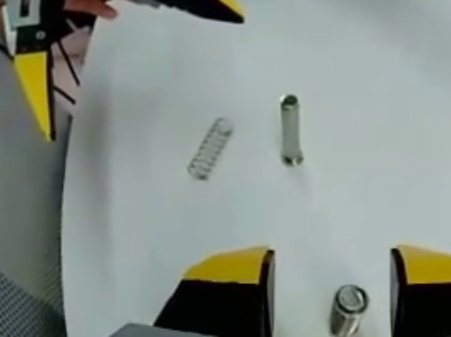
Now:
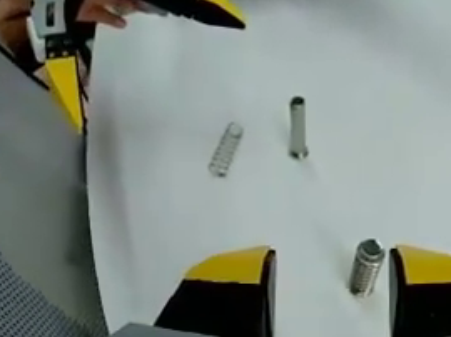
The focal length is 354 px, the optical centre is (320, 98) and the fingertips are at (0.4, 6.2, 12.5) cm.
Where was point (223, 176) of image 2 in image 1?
[204, 178]
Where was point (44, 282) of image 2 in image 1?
[23, 273]
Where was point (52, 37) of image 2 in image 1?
[25, 29]
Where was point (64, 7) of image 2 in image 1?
out of view
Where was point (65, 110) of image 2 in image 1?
[31, 109]
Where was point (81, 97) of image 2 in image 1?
[51, 94]
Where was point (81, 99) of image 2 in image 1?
[51, 96]
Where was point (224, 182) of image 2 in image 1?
[206, 185]
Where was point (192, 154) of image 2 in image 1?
[176, 151]
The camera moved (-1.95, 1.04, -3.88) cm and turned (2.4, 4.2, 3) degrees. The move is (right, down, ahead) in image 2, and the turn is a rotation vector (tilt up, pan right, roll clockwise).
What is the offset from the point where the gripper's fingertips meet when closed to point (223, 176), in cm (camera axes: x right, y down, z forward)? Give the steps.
Match in image 1: (204, 178)
Lens distortion: small
Without the rotation = (204, 178) rotated by (-2.4, -4.2, -3) degrees = (178, 203)
Disparity in x = 178 - 223 = -45 px
Pixels from centre = 178 - 320 = -142 px
Depth = (focal length * move right - pixels from centre * move ahead) / disparity = (354 * (-1.95) - (-142) * (-3.88)) / (-45) = (-690.3 - 550.96) / (-45) = -1241.26 / (-45) = 27.6 cm
Right of the camera: about -7.8 cm
Down from the camera: about 6.4 cm
Offset = (right, down, depth) - fingertips = (-7.8, 6.4, 27.6) - (0.4, 6.2, 12.5) = (-8.2, 0.2, 15.1) cm
Between the fingers? no
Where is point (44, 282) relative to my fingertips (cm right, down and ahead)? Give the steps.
Match in image 1: (23, 273)
Lens distortion: too large to triangulate
Estimated depth: about 16.4 cm
Right of the camera: about -19.2 cm
Down from the camera: about 12.9 cm
Offset = (right, down, depth) - fingertips = (-19.2, 12.9, 16.4) - (0.4, 6.2, 12.5) = (-19.6, 6.7, 3.9) cm
Between the fingers? no
